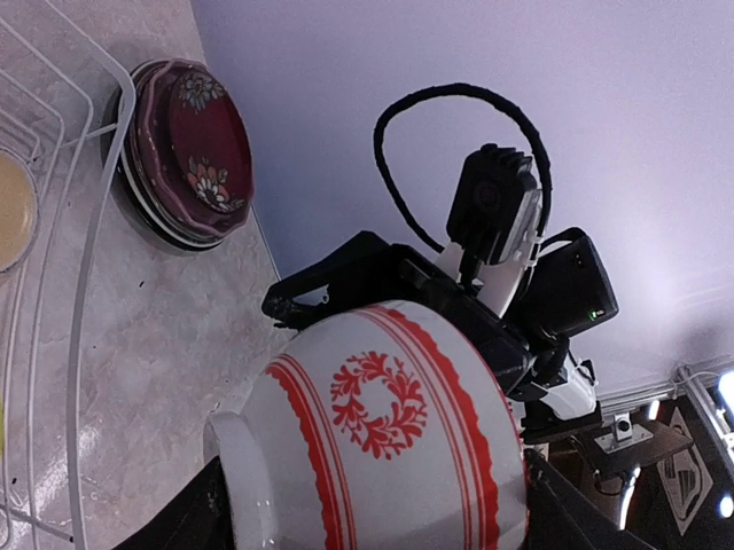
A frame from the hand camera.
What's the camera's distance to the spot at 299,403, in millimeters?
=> ~83 millimetres
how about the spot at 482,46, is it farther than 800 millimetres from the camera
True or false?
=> false
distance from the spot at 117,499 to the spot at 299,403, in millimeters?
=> ~306 millimetres
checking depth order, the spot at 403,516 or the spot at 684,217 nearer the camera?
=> the spot at 403,516
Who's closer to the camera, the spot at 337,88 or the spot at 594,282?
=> the spot at 594,282
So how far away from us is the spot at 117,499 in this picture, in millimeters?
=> ~257 millimetres
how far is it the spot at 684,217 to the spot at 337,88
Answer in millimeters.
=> ~609 millimetres
